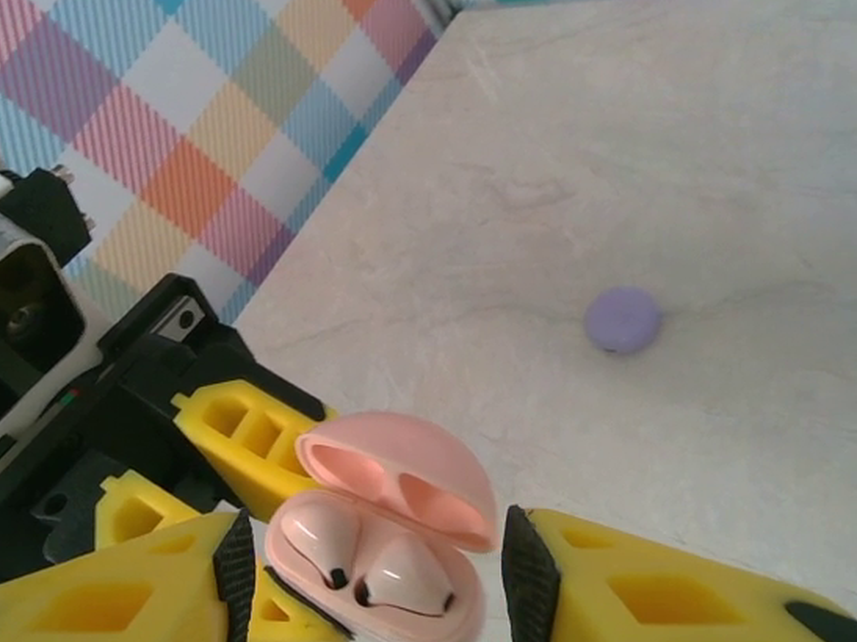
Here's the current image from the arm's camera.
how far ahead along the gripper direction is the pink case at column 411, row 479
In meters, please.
0.028 m
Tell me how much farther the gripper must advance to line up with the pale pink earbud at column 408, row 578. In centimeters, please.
1.4 cm
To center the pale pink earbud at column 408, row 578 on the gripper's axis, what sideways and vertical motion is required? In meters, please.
0.006 m right, then 0.024 m down
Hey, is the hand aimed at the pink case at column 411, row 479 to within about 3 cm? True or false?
true
